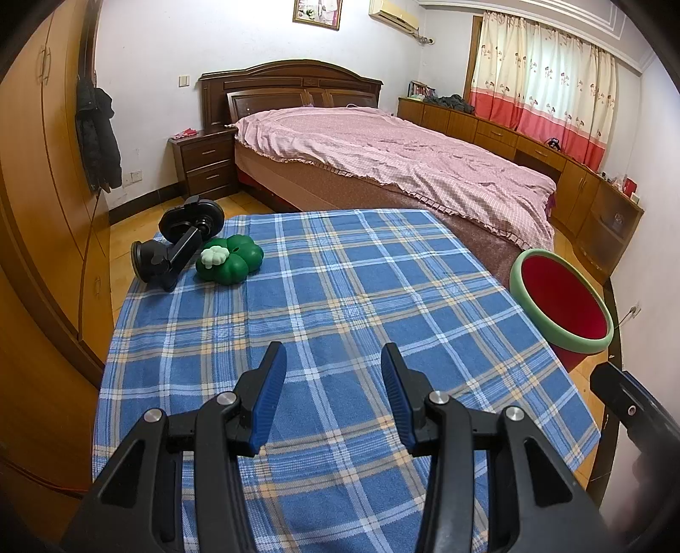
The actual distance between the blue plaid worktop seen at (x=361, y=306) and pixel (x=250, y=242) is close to 7.3 inches.
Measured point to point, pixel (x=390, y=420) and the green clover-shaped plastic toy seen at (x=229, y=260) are 10.2 inches apart.
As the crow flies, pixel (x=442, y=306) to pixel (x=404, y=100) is 143.4 inches.
